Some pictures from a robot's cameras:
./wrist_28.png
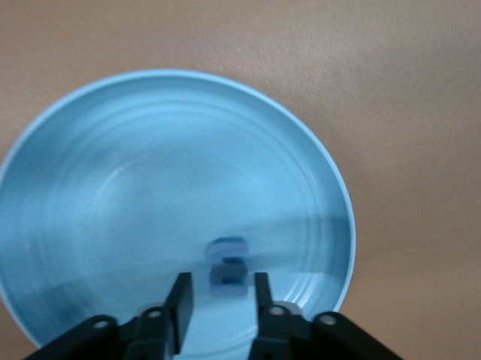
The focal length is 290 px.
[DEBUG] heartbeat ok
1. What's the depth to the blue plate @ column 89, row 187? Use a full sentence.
The camera's distance to the blue plate @ column 89, row 187 comes out to 0.169 meters.
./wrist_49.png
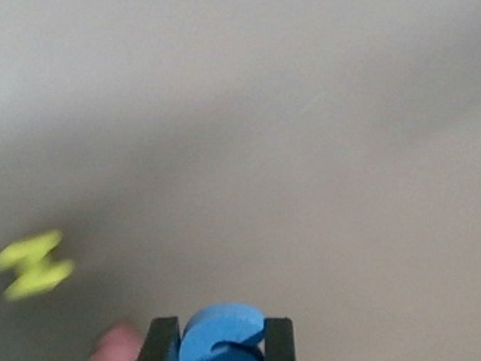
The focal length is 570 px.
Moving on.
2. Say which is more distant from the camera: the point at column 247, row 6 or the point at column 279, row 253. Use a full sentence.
Between the point at column 279, row 253 and the point at column 247, row 6, the one that lies farther from the camera is the point at column 279, row 253.
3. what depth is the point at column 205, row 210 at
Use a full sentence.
The photo places the point at column 205, row 210 at a depth of 0.344 meters.
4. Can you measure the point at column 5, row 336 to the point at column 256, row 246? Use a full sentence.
The segment joining the point at column 5, row 336 and the point at column 256, row 246 has a length of 0.167 meters.
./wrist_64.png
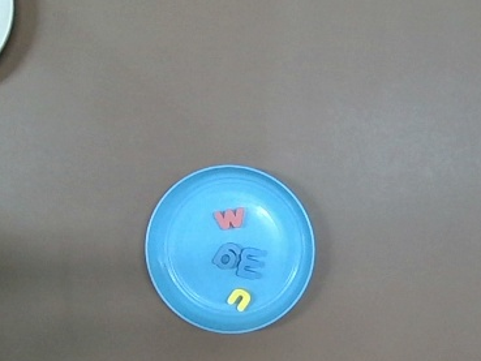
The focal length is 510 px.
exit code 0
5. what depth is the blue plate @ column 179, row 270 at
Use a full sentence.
From the viewpoint of this photo, the blue plate @ column 179, row 270 is 0.615 meters away.
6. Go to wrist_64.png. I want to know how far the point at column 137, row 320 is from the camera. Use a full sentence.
The point at column 137, row 320 lies at roughly 0.626 meters from the camera.
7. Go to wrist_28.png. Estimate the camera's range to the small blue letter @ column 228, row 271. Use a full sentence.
The distance between the lens and the small blue letter @ column 228, row 271 is 0.178 meters.
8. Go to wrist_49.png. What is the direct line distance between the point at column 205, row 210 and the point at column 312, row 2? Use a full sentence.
Measured point to point, the point at column 205, row 210 and the point at column 312, row 2 are 0.135 meters apart.
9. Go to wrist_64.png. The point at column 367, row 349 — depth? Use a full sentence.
As far as I can tell, the point at column 367, row 349 is 0.590 meters from the camera.
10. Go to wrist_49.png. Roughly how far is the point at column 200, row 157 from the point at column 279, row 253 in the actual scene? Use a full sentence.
A straight line from the point at column 200, row 157 to the point at column 279, row 253 would be 0.078 meters long.
